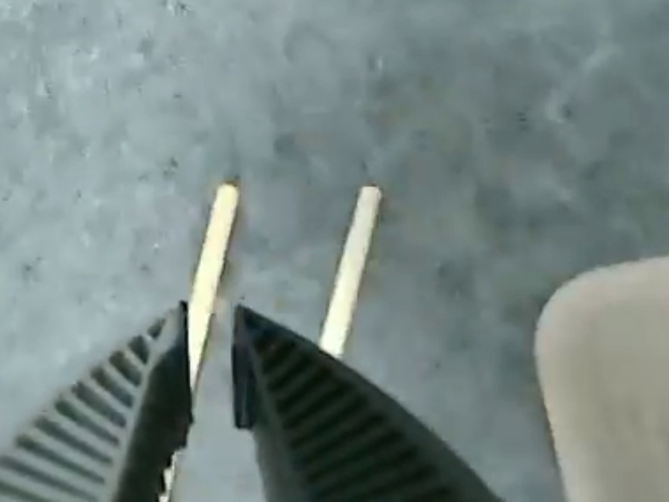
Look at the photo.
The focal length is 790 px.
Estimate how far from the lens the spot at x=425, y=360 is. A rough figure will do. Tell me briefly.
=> Roughly 200 millimeters.
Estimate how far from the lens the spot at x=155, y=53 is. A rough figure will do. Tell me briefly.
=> Roughly 206 millimeters.
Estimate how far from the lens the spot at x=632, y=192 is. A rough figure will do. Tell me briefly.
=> Roughly 199 millimeters.
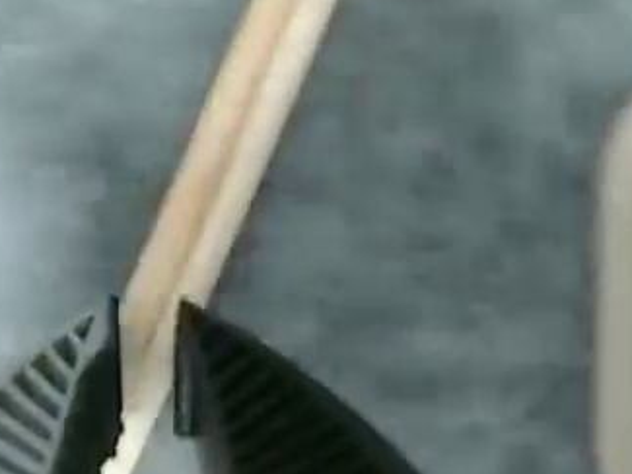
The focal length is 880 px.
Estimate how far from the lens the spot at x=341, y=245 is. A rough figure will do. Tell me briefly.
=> Roughly 138 millimeters.
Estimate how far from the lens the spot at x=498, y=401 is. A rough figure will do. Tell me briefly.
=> Roughly 144 millimeters.
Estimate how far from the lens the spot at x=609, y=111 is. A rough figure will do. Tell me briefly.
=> Roughly 139 millimeters.
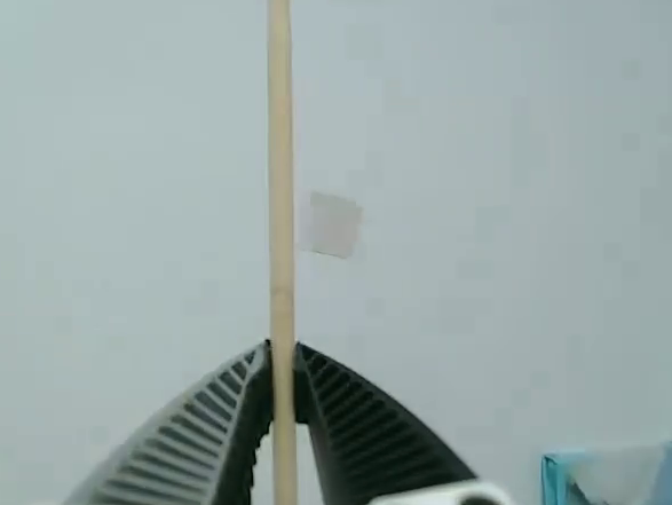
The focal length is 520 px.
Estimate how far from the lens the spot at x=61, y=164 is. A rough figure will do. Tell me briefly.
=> Roughly 408 millimeters.
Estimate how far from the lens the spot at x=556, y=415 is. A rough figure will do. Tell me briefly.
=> Roughly 598 millimeters.
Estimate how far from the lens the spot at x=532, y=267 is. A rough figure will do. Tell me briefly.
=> Roughly 580 millimeters.
